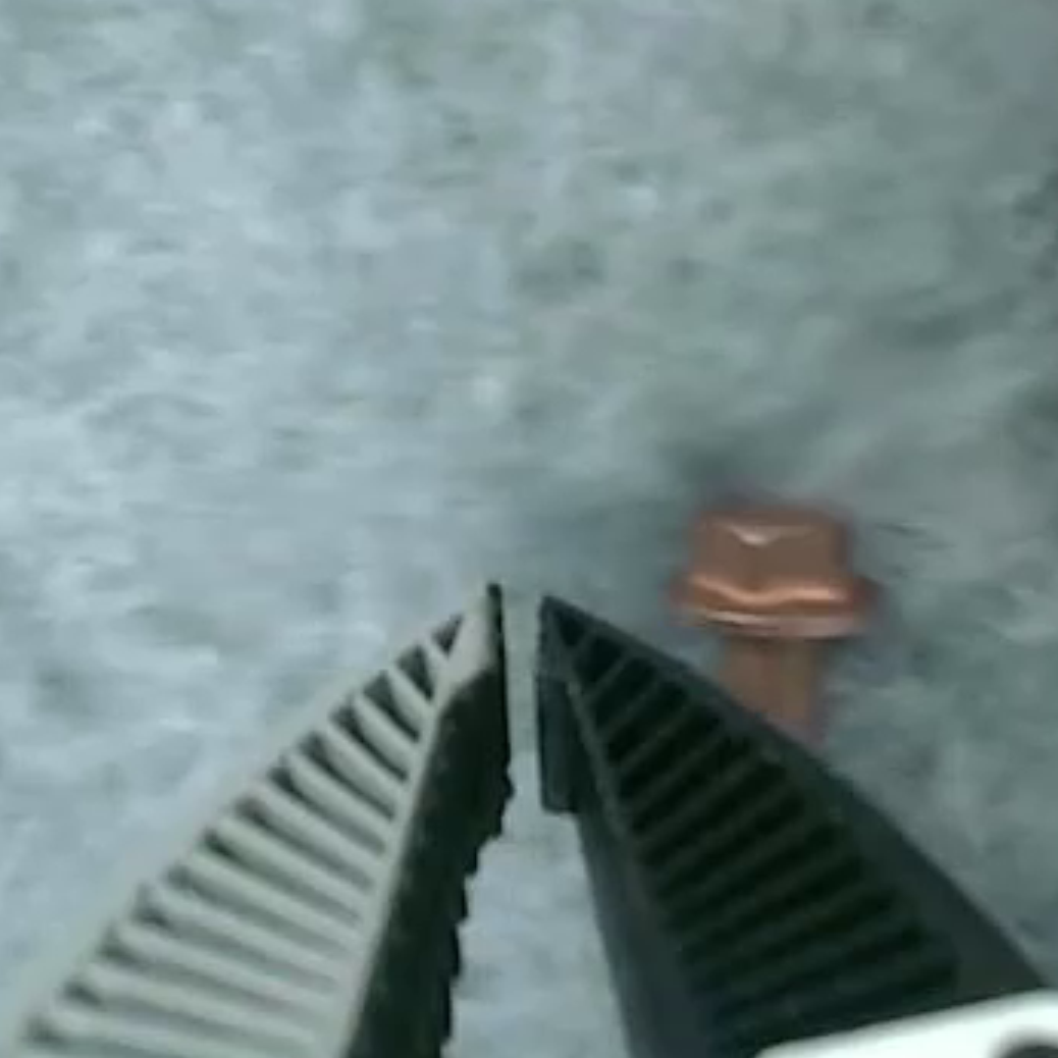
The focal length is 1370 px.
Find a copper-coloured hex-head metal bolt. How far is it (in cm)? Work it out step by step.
Pixel: (769, 579)
Endpoints: (686, 573), (841, 638)
Apparent size = √((841 − 686)² + (638 − 573)²) = 168 px
Actual size ≈ 1.6 cm
Distance = focal length × actual size / apparent size = 1370 × 1.6 / 168 = 13.0 cm
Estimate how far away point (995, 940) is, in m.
0.085
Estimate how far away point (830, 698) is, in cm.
13.6
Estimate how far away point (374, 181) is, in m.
0.126
